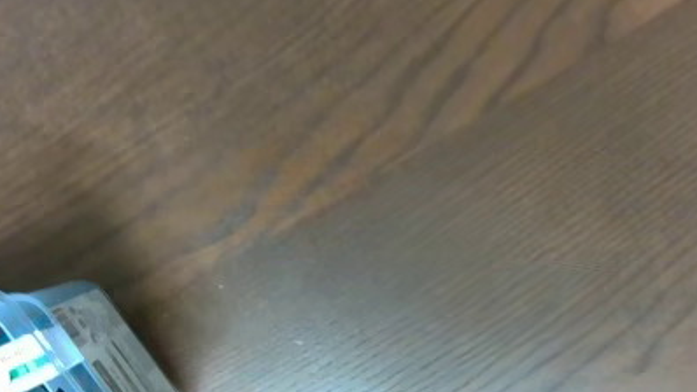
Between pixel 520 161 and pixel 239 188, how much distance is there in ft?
0.53

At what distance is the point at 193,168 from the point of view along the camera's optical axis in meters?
0.33

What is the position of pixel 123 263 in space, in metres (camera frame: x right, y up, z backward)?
(-0.131, -0.040, -0.335)

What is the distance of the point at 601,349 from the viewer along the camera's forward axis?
0.32 metres

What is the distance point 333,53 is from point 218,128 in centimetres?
7.8

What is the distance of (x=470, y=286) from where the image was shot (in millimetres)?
325

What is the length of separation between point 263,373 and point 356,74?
0.18 metres

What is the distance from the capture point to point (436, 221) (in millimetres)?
325

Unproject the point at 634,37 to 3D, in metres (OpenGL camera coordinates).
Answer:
(0.160, 0.088, -0.315)

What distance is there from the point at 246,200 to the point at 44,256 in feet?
0.41

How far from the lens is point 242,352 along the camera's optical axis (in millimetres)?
333

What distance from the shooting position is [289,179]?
0.33m

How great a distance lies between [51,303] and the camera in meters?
0.28

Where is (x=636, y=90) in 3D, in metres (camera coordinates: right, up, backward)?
(0.162, 0.060, -0.316)

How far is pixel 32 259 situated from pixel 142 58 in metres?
0.13

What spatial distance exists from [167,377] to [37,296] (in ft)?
0.30

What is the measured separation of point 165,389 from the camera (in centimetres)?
32.6

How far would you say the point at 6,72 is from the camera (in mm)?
335
